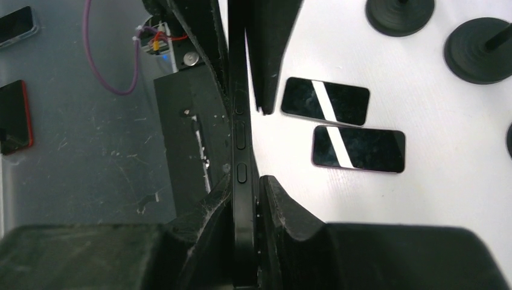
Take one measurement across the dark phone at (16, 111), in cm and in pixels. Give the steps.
Physical size ≈ 15.4 cm
Opposite edges: (16, 81), (16, 150)
Size in the image = 150 - 81 = 69 px
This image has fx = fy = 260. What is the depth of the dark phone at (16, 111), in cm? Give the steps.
Depth = focal length · physical size / size in the image = 260 · 15.4 / 69 = 58.0 cm
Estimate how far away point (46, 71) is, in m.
0.573
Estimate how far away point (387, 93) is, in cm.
44.3
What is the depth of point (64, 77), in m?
0.563
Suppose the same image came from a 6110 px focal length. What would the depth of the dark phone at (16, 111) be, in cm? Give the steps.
Depth = focal length · physical size / size in the image = 6110 · 15.4 / 69 = 1363.7 cm
